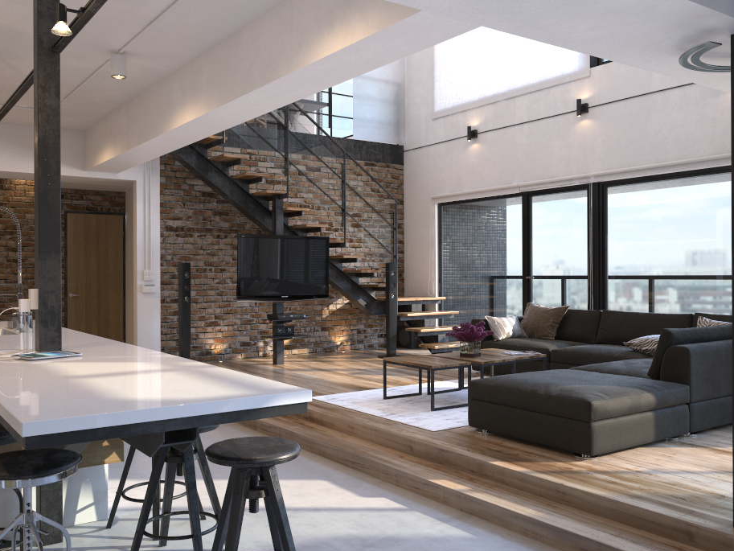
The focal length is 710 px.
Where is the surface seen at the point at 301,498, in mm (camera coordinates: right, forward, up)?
(-372, 4019, -1257)

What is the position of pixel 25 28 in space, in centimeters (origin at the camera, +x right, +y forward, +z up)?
(-222, 459, 160)

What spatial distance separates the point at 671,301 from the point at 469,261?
2.90m

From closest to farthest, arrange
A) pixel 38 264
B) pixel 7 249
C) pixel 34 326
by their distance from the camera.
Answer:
pixel 38 264, pixel 34 326, pixel 7 249

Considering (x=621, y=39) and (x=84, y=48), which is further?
(x=84, y=48)

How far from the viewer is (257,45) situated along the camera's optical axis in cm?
443

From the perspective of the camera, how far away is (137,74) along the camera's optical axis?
223 inches

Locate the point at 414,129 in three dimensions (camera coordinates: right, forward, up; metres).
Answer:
(0.68, 10.30, 2.10)

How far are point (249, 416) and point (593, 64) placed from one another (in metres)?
6.97

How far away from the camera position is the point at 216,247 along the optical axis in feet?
28.8

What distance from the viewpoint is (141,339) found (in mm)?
8240

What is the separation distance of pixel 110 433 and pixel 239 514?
84 centimetres

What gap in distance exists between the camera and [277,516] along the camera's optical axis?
8.45ft

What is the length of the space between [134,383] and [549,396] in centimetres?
269

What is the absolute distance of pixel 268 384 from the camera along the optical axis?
2.30m

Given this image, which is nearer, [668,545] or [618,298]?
[668,545]

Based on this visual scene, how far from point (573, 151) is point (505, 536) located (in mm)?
5537

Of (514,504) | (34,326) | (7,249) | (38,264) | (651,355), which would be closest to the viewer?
(38,264)

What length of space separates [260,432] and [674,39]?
4088mm

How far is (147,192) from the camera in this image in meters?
8.29

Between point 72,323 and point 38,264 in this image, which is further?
point 72,323

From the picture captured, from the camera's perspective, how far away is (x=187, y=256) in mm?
8564

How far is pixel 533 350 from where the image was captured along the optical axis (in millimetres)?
6920
